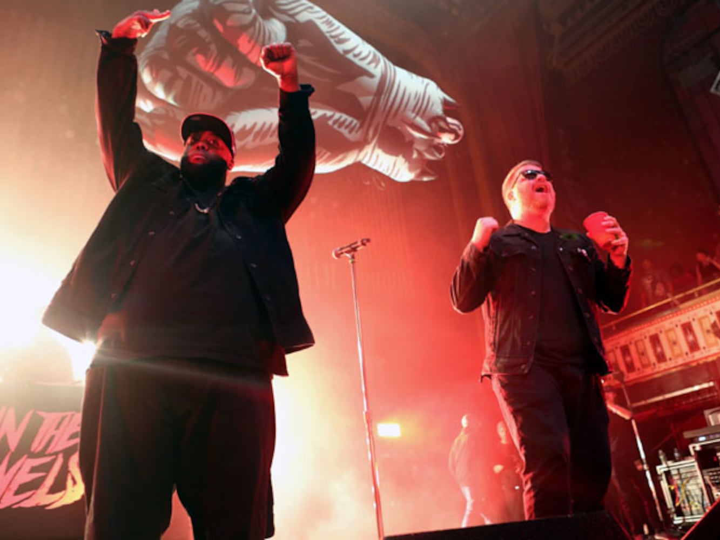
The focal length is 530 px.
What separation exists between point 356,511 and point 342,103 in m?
5.30

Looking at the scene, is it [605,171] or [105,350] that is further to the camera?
[605,171]

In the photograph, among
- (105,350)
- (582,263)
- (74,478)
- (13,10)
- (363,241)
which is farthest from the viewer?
(13,10)

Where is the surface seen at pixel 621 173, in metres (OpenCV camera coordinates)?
(4.47, -1.64, 9.00)

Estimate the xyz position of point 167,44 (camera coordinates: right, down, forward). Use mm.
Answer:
(-2009, -2355, 5493)

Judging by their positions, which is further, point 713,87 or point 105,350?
point 713,87

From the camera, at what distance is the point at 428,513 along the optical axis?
7.64m

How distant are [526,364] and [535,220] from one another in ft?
2.25

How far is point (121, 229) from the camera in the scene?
1.22 m

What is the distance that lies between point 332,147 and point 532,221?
4858 mm

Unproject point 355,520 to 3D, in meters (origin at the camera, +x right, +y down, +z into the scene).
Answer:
(-0.06, 3.30, 6.94)

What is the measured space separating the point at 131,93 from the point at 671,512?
6.23 meters

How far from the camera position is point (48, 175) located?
5168mm

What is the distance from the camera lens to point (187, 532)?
9.75ft

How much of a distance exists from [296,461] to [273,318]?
247 inches

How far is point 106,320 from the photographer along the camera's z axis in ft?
3.65

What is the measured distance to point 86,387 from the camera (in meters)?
1.06

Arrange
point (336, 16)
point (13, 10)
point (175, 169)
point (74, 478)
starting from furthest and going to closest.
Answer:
point (336, 16), point (13, 10), point (74, 478), point (175, 169)

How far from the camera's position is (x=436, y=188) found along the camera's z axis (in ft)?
26.5

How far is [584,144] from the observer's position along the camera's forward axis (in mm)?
9163

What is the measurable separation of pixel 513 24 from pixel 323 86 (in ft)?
13.2

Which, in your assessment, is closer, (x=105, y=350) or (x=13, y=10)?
(x=105, y=350)

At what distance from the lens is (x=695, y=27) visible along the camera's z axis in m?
8.08
